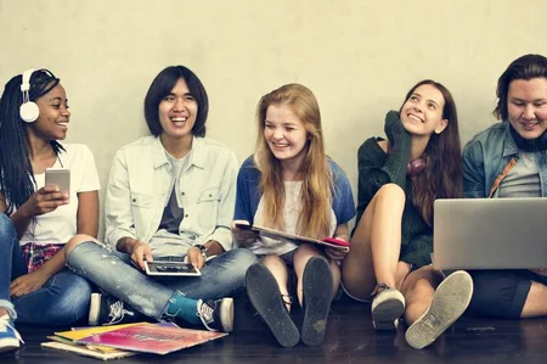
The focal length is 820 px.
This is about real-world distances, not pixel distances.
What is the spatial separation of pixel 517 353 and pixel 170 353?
1227 millimetres

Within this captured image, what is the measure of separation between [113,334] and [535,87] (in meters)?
2.00

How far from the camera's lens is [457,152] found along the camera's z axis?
3.77 meters

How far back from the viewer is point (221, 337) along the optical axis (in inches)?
125

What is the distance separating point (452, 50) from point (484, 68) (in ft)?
0.62

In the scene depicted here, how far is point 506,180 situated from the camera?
3.68 metres

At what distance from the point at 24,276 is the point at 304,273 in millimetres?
1241

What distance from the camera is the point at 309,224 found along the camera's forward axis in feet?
11.5

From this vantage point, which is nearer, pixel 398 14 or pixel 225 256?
pixel 225 256

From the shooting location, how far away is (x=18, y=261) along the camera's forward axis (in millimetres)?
3417

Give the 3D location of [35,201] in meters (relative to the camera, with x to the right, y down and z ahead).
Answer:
(-0.95, 0.08, 3.32)

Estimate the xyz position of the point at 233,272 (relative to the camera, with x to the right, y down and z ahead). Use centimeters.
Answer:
(-17, 38, 346)

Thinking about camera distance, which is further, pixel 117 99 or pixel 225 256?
pixel 117 99

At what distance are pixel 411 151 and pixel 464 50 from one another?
2.55 feet

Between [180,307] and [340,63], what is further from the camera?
[340,63]

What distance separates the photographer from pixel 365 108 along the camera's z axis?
13.9ft

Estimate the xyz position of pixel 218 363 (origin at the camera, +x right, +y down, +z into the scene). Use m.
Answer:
(-0.19, 0.62, 2.80)

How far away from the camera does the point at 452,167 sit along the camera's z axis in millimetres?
3768

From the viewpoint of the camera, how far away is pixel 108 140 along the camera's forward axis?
426cm

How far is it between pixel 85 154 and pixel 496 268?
1881 millimetres

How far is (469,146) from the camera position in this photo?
381cm
